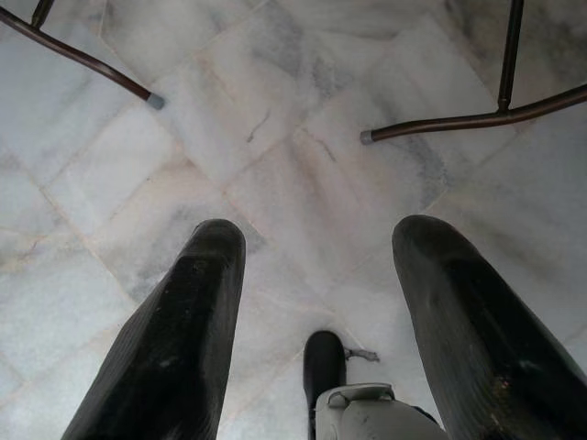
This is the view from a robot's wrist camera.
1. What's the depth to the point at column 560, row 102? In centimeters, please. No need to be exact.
49 cm
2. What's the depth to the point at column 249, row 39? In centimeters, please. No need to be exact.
77 cm
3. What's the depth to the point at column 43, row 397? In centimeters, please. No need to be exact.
64 cm
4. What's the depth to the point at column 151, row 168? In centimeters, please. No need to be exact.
72 cm
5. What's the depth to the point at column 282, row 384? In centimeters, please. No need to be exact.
63 cm
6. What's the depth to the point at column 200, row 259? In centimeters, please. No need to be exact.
7 cm
